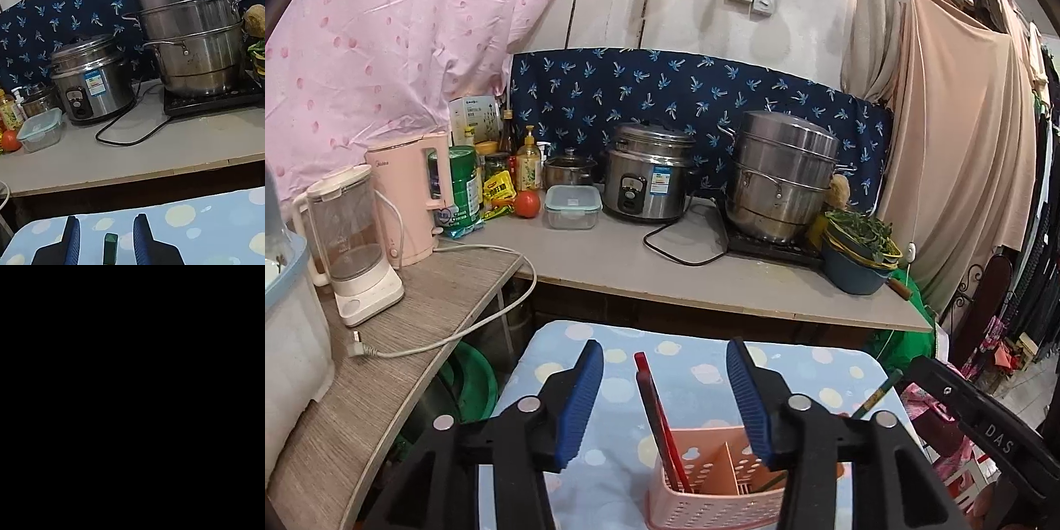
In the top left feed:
Query: Can you tell how far the surface at (146, 13) is from the camera?
[A] 0.661m [B] 0.365m [C] 0.201m
Result: A
Query: Can you tell how far the surface at (175, 238) is from the camera?
[A] 0.813m [B] 0.411m [C] 0.578m
Result: B
Query: Can you tell how far the surface at (63, 175) is from the camera?
[A] 1.298m [B] 2.653m [C] 0.635m
Result: C
Query: Can you tell how far the surface at (72, 3) is from the camera?
[A] 0.954m [B] 2.986m [C] 2.041m [D] 1.395m
Result: A
